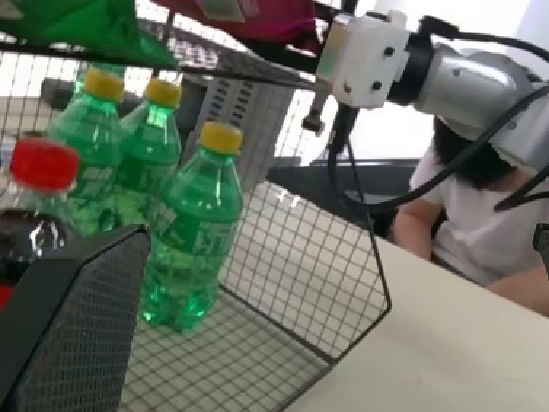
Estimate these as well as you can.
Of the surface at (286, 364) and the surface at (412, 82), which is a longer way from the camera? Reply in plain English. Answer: The surface at (286, 364) is further.
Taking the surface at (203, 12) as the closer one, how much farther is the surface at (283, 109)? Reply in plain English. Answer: 0.435 meters farther.
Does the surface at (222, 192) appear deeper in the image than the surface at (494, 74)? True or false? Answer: True
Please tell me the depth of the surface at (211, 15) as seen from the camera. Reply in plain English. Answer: Somewhere near 0.301 meters.
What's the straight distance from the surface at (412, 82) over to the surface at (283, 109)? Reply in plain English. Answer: It's about 0.383 meters.
